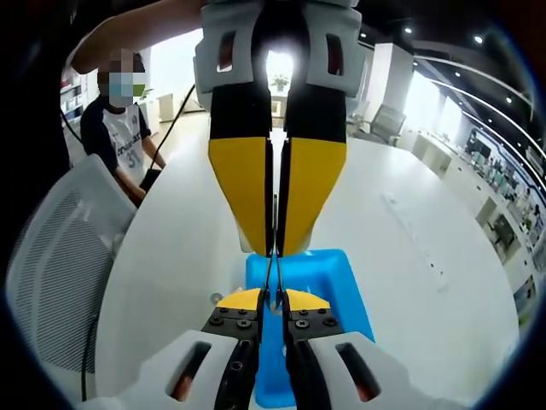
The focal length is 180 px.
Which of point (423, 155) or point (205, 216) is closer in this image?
point (205, 216)

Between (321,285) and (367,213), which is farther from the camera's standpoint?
(367,213)

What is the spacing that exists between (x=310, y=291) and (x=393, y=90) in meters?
4.111

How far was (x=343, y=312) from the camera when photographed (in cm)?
18.3

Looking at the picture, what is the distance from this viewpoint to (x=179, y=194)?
13.44 inches

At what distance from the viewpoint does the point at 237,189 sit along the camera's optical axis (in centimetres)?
6.3

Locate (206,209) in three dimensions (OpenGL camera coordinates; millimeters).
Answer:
(-125, -2, -317)

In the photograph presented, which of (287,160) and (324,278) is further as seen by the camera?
(324,278)

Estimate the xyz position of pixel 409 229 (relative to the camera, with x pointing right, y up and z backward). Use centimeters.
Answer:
(30.9, -4.7, -32.7)

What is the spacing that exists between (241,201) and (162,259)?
9.41 inches

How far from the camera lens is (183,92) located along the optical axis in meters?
3.136

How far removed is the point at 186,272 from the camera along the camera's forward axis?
21.9 cm

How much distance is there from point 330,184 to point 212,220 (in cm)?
26.9

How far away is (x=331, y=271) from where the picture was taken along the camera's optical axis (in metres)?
0.224

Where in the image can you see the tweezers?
(280, 280)

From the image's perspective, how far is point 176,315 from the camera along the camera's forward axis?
0.171m

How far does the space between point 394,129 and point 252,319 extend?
2651 mm

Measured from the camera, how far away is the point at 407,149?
224.8cm
